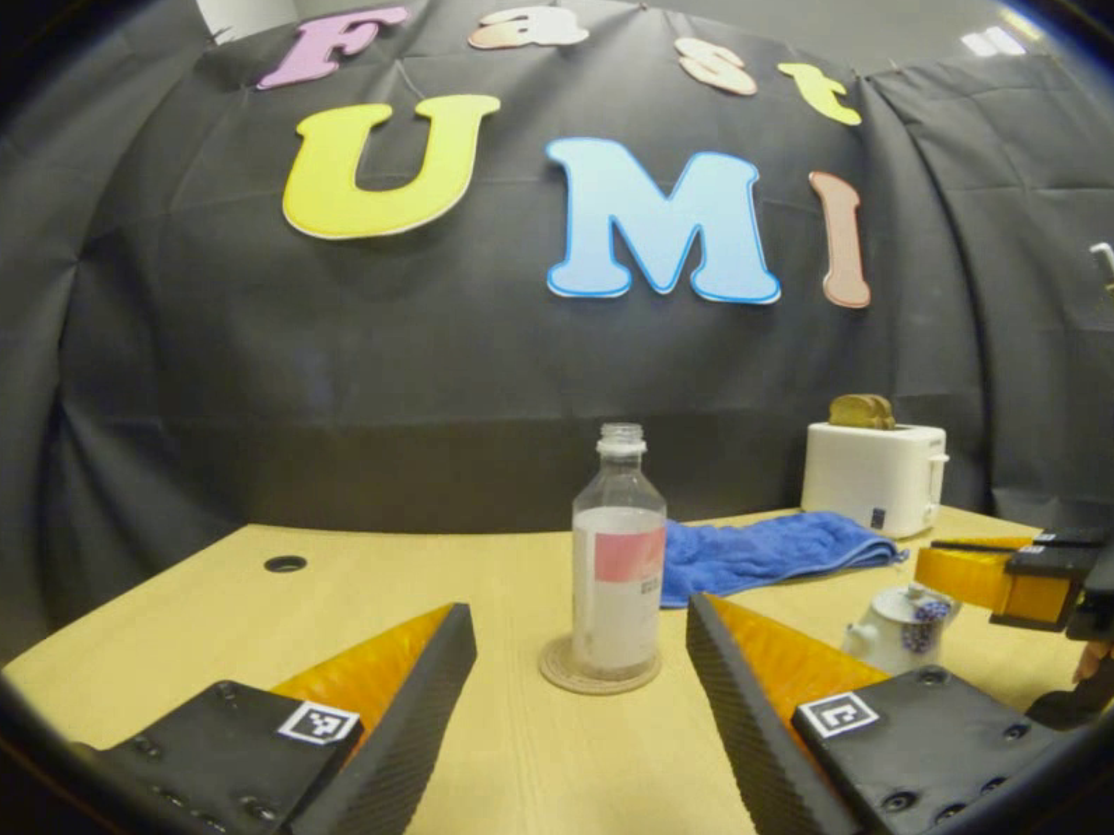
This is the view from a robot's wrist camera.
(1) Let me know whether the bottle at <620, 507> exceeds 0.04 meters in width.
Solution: yes
